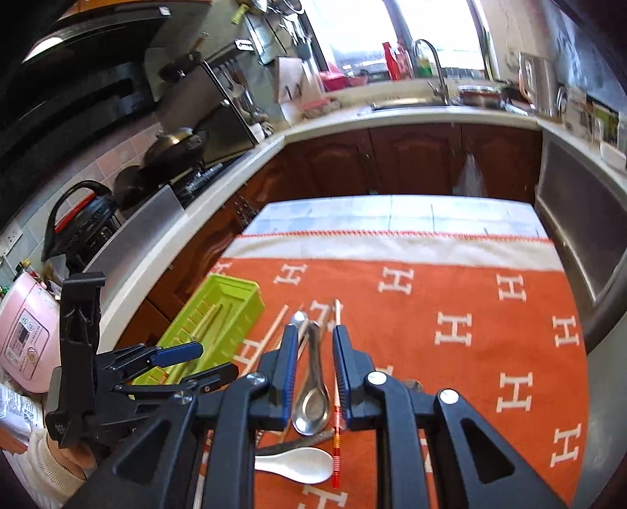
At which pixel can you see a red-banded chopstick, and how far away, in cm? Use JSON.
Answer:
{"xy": [336, 430], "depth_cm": 20.0}

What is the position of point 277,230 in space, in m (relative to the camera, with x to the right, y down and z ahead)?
(-0.081, -0.086, 0.519)

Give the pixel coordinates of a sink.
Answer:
(407, 104)

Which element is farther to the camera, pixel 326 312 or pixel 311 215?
pixel 311 215

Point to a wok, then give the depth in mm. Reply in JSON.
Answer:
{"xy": [172, 144], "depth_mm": 576}

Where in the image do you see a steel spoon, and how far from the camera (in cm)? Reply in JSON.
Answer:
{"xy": [311, 407], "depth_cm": 23.2}

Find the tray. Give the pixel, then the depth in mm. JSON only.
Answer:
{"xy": [234, 282], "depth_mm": 366}

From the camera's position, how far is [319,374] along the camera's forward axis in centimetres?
24.9

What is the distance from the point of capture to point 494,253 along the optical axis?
296 millimetres

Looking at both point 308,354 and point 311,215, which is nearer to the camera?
point 308,354

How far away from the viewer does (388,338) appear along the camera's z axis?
0.27 metres

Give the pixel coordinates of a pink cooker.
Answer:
[23, 340]

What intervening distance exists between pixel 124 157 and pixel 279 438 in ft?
3.75

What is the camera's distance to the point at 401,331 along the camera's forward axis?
268 mm

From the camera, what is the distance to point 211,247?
0.60 m

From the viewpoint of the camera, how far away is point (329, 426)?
21.0 centimetres

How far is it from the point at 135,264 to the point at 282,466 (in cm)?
48.3

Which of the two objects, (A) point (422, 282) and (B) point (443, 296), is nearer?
(B) point (443, 296)

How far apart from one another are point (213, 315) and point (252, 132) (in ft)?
2.65

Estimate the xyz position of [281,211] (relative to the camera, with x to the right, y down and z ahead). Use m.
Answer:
(-0.084, -0.148, 0.590)

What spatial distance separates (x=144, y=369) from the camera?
0.17 metres

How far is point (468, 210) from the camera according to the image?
38.8cm

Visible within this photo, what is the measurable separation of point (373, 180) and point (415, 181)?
0.18 m
